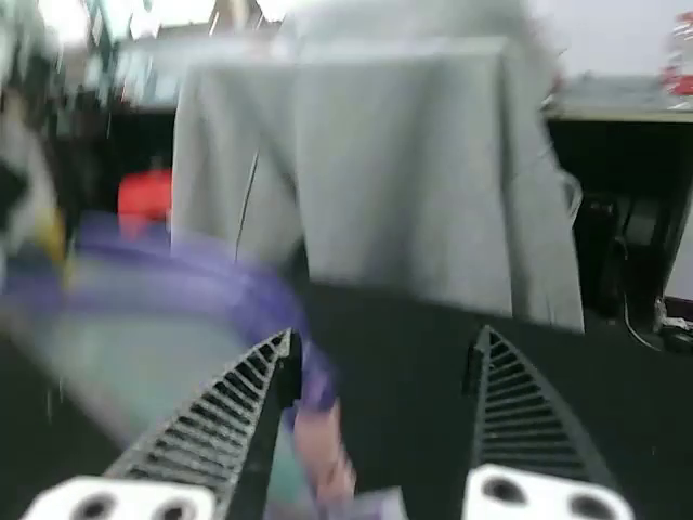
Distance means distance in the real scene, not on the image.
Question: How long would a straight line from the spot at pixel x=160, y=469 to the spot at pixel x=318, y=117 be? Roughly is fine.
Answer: 538 millimeters

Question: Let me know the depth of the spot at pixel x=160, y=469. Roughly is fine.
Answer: 83 millimeters

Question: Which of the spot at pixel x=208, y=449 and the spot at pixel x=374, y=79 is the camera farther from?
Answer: the spot at pixel x=374, y=79

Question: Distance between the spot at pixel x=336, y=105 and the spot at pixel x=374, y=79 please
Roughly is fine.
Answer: 53 millimeters

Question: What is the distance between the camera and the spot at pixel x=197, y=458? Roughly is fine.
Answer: 87 millimeters

